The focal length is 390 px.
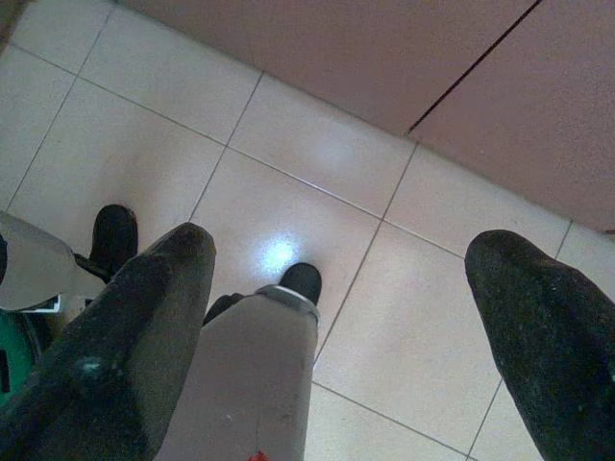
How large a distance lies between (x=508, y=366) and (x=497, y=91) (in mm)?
406

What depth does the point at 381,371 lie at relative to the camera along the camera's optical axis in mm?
651

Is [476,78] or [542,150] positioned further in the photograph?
[542,150]

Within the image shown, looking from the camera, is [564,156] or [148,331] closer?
[148,331]

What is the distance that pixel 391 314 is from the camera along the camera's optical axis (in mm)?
656

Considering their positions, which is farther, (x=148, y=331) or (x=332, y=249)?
(x=332, y=249)

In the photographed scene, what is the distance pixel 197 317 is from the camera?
88 mm

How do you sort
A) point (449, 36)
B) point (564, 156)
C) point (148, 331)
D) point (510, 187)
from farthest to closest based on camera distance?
point (510, 187)
point (564, 156)
point (449, 36)
point (148, 331)

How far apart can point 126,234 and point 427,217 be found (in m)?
0.510

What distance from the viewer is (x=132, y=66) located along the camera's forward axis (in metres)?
0.660

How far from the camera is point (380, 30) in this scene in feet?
1.316

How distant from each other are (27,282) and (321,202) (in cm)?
42.1

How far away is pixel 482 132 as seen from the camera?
503 mm

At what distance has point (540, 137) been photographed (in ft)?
1.495

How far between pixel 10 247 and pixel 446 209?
59.7cm

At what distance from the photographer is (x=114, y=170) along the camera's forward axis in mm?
653

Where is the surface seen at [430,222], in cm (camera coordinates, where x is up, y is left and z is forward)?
(0.4, -20.9, 66.1)

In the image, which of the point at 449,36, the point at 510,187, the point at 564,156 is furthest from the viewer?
the point at 510,187

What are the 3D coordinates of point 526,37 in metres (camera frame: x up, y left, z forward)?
(0.158, -0.186, 0.328)

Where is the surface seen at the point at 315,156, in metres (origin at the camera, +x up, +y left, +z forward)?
(0.116, -0.014, 0.658)

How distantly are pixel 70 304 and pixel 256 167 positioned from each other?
33.5cm

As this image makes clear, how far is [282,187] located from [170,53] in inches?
11.83

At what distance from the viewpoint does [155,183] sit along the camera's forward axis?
25.71 inches
